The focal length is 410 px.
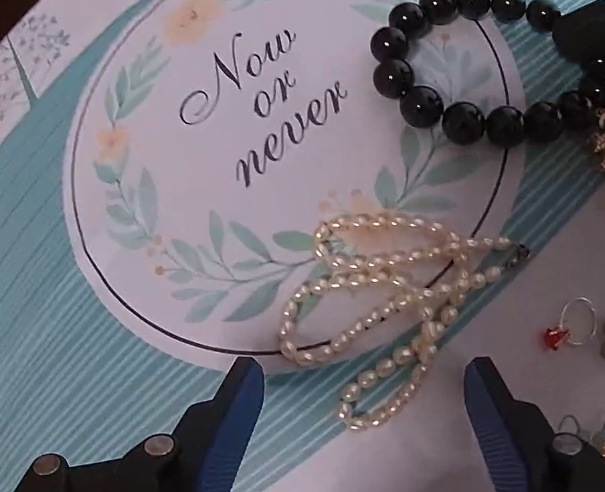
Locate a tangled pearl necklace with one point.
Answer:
(375,292)

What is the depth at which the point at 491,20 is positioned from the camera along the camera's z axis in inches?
6.12

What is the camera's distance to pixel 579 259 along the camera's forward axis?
128 millimetres

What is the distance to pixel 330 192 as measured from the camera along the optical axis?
0.504 feet

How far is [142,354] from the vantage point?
0.16 metres

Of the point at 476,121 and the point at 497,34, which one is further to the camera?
the point at 497,34

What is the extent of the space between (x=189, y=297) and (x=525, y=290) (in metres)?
0.13

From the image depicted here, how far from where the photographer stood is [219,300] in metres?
0.15

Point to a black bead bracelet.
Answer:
(429, 57)

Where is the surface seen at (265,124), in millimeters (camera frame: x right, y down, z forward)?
(-16, -50, 166)

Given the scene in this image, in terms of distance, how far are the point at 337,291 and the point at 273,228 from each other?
3.4 centimetres

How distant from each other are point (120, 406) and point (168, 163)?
10.6cm

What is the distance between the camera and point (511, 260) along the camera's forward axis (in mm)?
134

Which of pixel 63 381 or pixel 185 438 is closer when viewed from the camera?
pixel 185 438

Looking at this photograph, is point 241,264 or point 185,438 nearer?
point 185,438

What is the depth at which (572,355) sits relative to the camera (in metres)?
0.12

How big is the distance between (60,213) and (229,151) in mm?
96

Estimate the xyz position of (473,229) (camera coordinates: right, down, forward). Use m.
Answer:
(0.062, -0.006, 0.140)

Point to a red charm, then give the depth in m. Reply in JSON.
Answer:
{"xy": [573, 326], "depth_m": 0.123}

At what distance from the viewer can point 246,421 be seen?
10.5 centimetres
